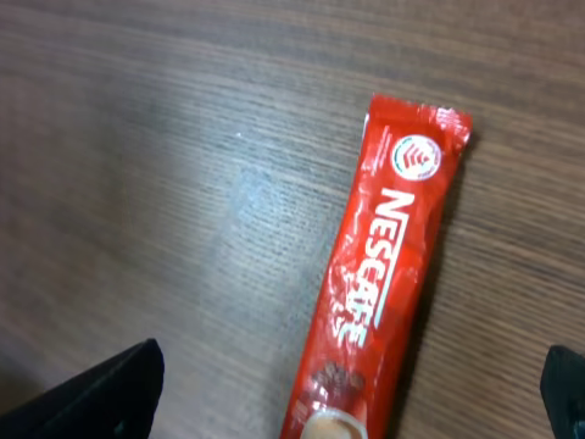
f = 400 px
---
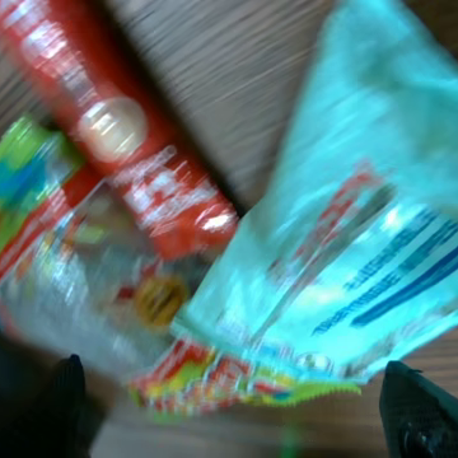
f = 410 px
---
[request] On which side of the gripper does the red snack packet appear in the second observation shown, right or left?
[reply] Left
